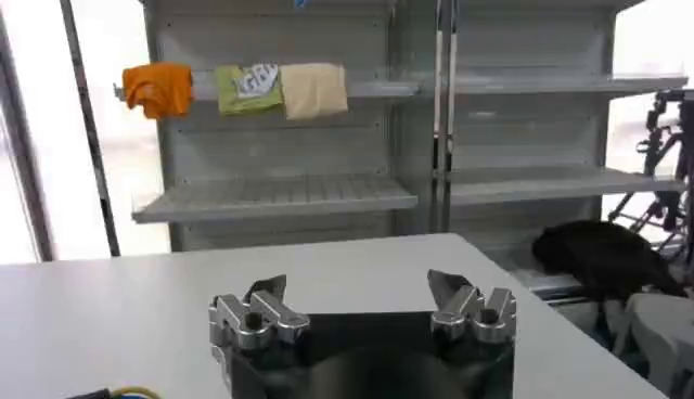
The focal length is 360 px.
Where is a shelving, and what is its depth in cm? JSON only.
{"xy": [236, 198], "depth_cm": 121.3}
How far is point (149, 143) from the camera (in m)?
1.59
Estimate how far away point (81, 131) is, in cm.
158.2
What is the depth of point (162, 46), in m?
1.36
